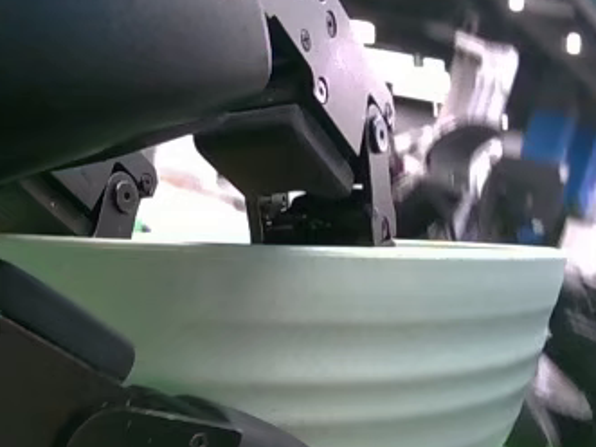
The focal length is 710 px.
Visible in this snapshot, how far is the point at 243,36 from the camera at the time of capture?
9.6 centimetres

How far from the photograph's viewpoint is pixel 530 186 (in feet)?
12.072

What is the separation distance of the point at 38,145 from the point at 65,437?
46 mm

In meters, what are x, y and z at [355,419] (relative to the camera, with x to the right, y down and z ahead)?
(0.012, 0.042, 0.150)

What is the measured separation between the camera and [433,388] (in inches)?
6.24

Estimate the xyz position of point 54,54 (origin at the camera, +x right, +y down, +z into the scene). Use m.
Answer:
(-0.025, -0.017, 0.075)

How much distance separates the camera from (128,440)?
10.6cm

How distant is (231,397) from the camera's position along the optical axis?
5.57 inches

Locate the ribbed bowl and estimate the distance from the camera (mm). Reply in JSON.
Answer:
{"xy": [312, 381], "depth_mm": 144}

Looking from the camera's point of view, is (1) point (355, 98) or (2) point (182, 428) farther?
(1) point (355, 98)

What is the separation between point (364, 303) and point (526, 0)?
20.763ft

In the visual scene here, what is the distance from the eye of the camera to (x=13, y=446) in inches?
3.78

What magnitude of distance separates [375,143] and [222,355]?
61 mm

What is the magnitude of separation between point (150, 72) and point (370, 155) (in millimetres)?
87

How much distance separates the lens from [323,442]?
0.149 m

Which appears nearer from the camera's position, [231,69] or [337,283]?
[231,69]

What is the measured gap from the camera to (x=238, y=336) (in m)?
0.139

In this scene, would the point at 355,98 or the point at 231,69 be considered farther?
the point at 355,98
